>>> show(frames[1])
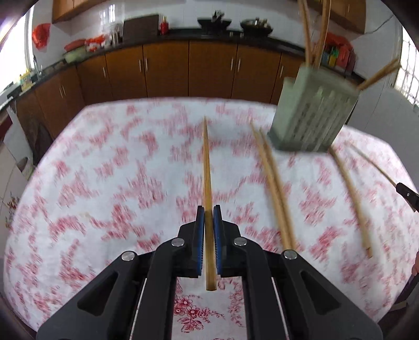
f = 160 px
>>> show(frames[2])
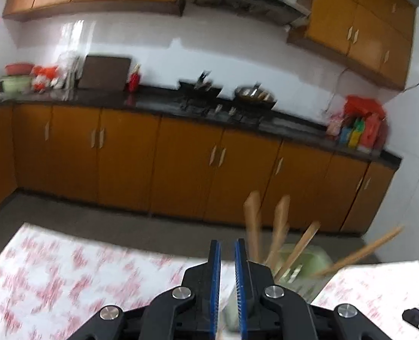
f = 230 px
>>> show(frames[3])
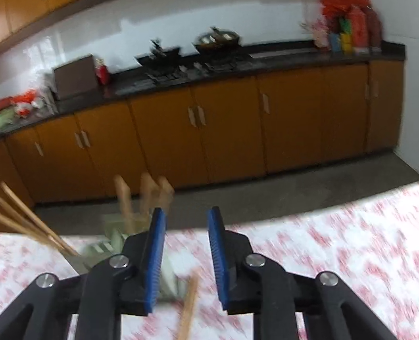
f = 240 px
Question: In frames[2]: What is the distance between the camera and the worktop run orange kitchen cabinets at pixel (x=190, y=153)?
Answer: 1425 mm

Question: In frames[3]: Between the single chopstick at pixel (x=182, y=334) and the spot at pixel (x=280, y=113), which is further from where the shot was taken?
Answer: the spot at pixel (x=280, y=113)

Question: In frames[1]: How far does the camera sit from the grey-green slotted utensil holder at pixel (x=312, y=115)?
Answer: 192 mm

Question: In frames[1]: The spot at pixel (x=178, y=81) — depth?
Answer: 1206 mm

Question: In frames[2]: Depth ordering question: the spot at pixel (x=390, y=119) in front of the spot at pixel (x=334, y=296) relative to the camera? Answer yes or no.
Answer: no

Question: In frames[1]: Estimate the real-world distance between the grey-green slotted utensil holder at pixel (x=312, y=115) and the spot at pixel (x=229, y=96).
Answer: 1272 mm

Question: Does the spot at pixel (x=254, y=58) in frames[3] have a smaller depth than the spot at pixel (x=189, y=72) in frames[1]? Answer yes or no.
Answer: no

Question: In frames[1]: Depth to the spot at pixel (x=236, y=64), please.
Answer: 1095 mm

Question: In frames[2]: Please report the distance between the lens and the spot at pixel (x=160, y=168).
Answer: 1452 mm

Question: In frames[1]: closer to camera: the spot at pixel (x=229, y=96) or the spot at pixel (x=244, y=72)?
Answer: the spot at pixel (x=244, y=72)

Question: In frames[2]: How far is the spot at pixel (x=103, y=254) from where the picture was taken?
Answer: 405 mm

